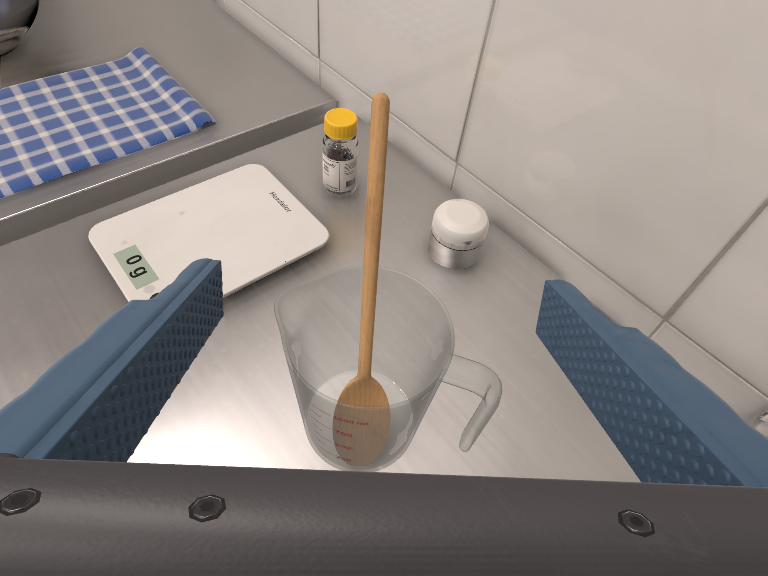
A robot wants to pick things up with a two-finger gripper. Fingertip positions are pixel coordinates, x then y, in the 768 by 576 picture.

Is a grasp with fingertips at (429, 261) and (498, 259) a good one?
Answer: No

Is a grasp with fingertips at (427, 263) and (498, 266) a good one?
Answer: No

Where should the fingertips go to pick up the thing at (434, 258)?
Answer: [[422, 225], [493, 243]]

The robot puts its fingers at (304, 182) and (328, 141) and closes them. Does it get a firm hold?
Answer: No

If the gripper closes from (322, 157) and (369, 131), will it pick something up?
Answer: Yes

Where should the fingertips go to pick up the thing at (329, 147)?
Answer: [[314, 139], [367, 142]]

